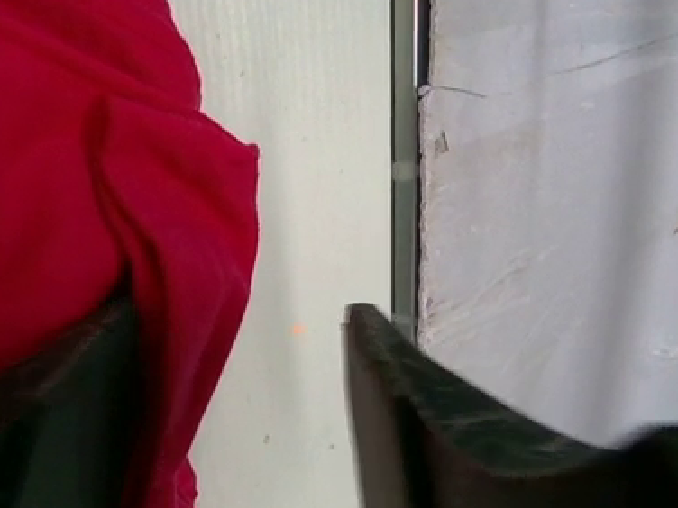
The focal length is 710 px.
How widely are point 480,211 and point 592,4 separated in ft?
0.451

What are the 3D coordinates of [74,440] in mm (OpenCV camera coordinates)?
(-38, 27, 98)

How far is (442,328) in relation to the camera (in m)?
0.315

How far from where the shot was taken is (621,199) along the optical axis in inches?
17.80

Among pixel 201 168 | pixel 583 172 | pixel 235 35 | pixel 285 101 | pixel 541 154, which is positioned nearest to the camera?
pixel 201 168

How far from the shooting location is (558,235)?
1.286 feet

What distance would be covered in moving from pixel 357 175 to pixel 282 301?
5.5 cm

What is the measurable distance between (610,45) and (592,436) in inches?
10.27

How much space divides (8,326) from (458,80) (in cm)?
20.8

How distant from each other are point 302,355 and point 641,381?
14.92 inches

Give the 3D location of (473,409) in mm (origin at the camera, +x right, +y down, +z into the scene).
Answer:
(17, 20, 92)

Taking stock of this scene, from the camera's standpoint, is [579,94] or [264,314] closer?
[264,314]

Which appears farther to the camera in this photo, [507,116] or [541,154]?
[541,154]

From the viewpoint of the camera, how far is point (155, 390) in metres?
0.155

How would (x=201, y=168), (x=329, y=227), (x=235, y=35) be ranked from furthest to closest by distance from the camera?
1. (x=329, y=227)
2. (x=235, y=35)
3. (x=201, y=168)

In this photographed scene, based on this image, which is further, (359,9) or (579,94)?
(579,94)

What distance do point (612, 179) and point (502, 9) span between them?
17.1 centimetres

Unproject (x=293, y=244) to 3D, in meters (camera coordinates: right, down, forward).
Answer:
(-0.016, -0.003, 0.243)

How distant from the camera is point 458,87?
0.290m

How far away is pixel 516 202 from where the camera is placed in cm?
34.7

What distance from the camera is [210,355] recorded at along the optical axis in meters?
0.170

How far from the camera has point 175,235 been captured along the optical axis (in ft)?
0.517

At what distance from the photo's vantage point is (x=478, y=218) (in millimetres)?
321
